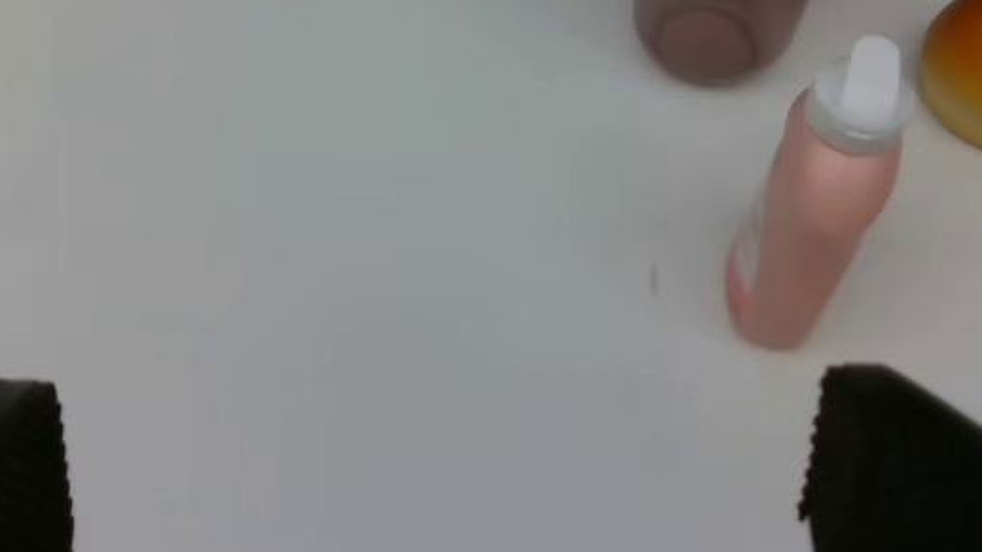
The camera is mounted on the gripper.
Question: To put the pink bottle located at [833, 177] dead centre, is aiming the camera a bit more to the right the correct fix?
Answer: Yes.

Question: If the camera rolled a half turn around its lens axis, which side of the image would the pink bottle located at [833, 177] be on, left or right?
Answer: Left.

